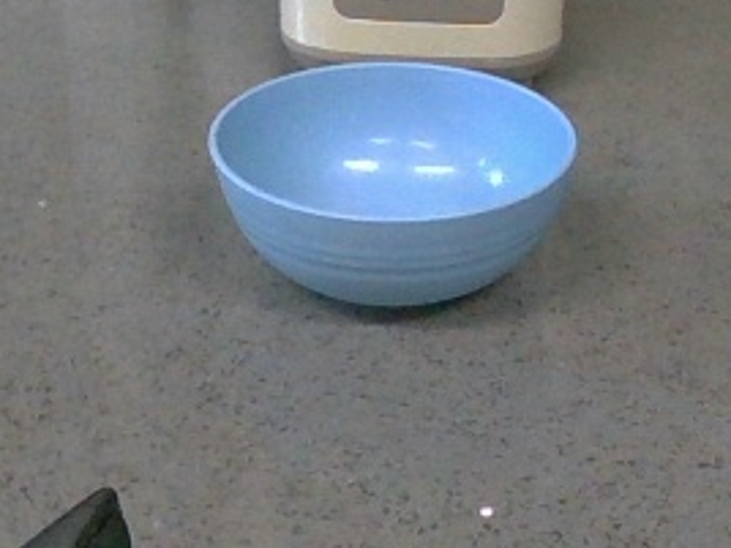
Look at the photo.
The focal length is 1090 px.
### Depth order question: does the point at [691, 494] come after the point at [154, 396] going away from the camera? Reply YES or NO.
NO

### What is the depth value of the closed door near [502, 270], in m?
not in the image

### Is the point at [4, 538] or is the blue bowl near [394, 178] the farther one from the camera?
the blue bowl near [394, 178]

